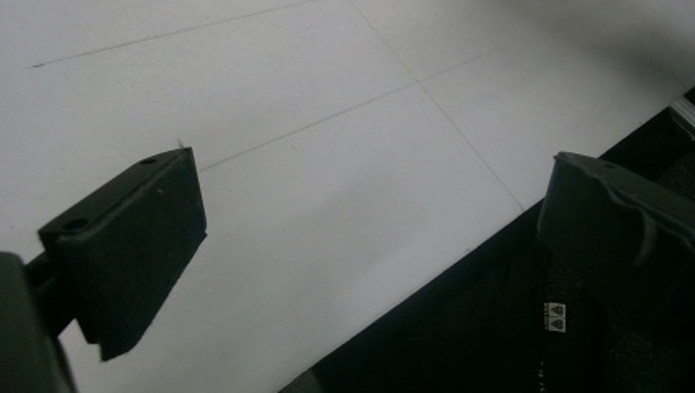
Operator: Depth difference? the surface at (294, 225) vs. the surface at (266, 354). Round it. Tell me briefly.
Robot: About 0.03 meters further away.
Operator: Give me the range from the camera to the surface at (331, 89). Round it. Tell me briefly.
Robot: Maybe 0.22 meters.
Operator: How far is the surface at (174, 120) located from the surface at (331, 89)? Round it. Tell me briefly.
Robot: Close to 0.09 meters.
